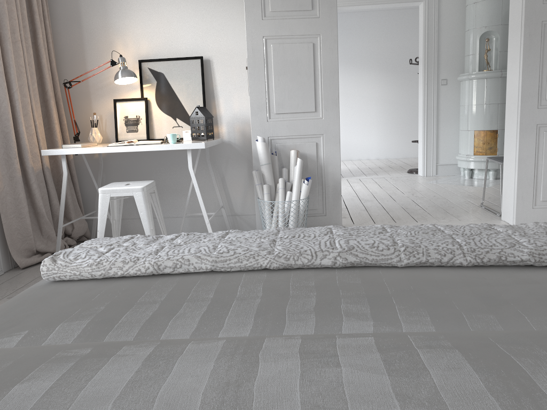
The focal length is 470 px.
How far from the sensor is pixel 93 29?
361 cm

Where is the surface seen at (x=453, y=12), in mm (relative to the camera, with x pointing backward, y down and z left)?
(-6221, -2507, -2368)

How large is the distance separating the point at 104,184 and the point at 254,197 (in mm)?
1220

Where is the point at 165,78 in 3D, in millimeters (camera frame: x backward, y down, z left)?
(-3584, -947, 814)

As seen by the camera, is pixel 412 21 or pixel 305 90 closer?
pixel 305 90

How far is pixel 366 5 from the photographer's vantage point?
629cm

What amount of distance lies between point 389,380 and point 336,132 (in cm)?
314

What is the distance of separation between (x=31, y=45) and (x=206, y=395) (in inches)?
137

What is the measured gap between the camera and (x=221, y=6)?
11.5ft

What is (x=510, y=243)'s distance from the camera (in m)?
1.10

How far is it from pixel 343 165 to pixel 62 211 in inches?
239

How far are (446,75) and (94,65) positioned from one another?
464cm

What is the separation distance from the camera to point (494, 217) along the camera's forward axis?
399 centimetres

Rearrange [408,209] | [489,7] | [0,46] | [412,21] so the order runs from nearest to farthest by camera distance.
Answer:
1. [0,46]
2. [408,209]
3. [489,7]
4. [412,21]

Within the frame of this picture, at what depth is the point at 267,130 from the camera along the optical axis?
11.5 feet

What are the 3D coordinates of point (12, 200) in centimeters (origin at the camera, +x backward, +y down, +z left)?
(-309, -2, 170)

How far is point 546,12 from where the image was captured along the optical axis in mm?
3313

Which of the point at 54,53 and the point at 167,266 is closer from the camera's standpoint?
the point at 167,266

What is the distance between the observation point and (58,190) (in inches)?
140

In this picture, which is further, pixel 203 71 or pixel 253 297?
pixel 203 71

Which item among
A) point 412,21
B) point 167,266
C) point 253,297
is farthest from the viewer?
point 412,21

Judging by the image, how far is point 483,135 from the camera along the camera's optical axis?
19.4 ft

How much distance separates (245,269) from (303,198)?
86.3 inches
